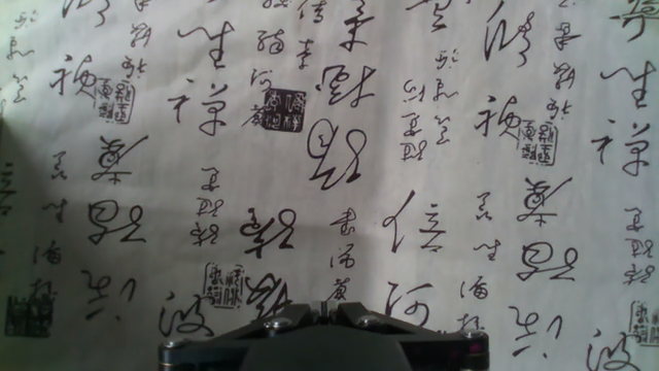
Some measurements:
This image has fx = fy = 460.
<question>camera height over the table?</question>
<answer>around 33.6cm</answer>
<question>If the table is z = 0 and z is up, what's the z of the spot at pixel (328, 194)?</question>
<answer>around 0.0cm</answer>
